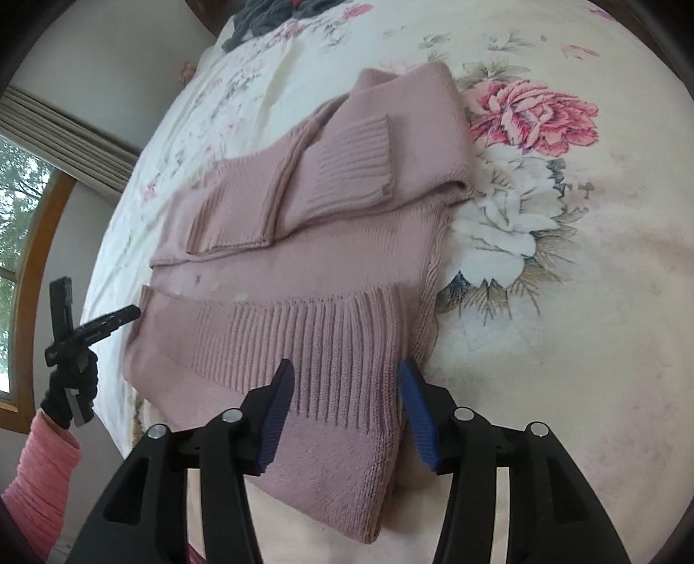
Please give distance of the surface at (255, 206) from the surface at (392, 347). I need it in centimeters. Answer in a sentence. In the real scene, the surface at (255, 206) and the surface at (392, 347) are separated by 20.5cm, point to point.
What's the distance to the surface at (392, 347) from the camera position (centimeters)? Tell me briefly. The surface at (392, 347) sits 13.7cm from the camera.
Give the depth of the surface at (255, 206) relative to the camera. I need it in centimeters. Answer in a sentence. The photo places the surface at (255, 206) at a depth of 25.3cm.
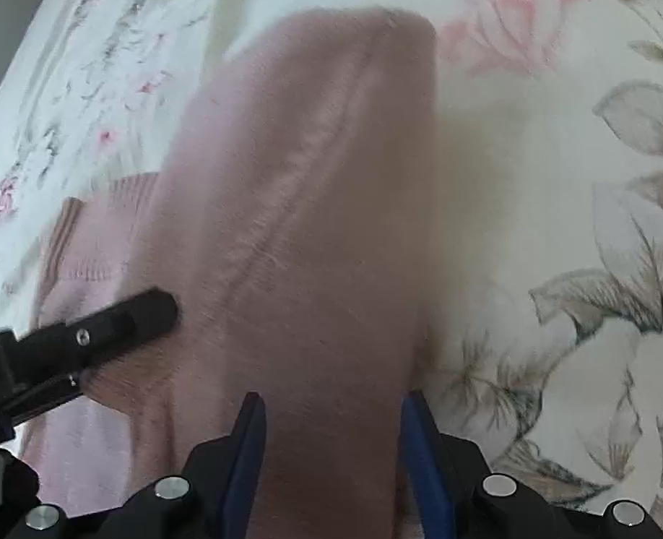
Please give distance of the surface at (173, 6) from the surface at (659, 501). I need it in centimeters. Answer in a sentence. In the real scene, the surface at (173, 6) and the surface at (659, 501) are separated by 54.6cm, point to point.
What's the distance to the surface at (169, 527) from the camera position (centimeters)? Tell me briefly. The surface at (169, 527) sits 6.5cm from the camera.
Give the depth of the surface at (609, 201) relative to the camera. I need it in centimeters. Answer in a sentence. The photo places the surface at (609, 201) at a depth of 13.8cm.
